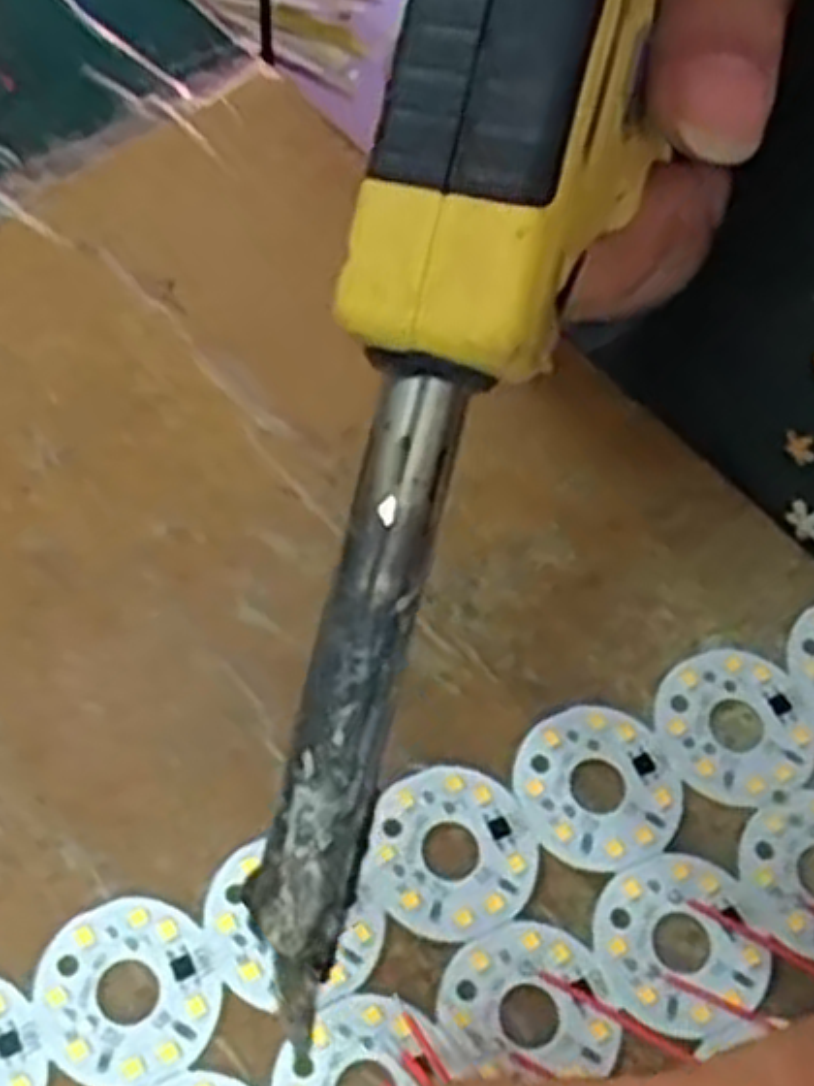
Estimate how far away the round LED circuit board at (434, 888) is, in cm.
25.1
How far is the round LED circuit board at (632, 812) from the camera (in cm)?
25.8
